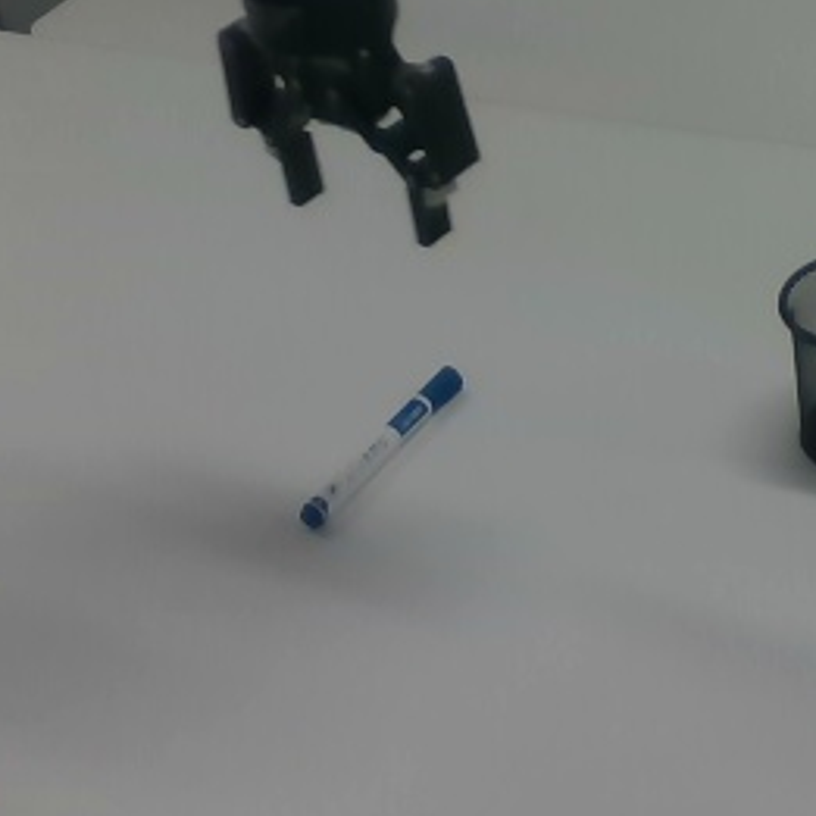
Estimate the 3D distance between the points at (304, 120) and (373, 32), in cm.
10.9
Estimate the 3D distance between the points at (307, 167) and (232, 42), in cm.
8.3
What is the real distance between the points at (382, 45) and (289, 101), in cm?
7.1
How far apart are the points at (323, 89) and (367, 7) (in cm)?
5.2
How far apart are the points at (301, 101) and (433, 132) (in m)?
0.090
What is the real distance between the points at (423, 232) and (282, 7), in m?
0.139
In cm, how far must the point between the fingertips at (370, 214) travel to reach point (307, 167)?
4.7
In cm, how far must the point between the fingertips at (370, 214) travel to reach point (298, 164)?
4.9
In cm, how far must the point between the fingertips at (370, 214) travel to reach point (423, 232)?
5.1
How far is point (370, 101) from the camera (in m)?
0.937
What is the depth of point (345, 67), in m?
0.935
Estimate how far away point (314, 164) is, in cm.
102.5
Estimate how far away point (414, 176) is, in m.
0.944
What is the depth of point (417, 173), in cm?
94.2
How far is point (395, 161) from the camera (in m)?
0.947
